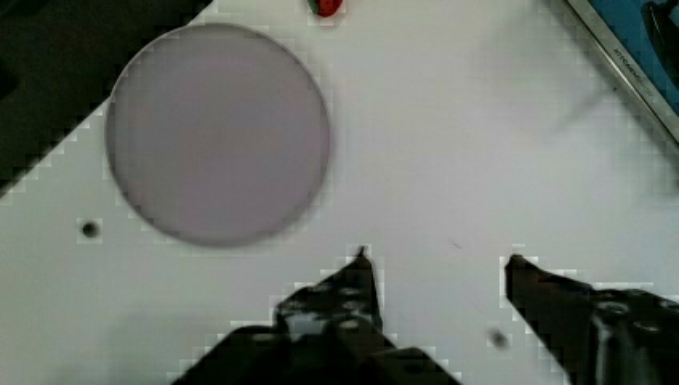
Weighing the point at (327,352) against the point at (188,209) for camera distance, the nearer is the point at (327,352).
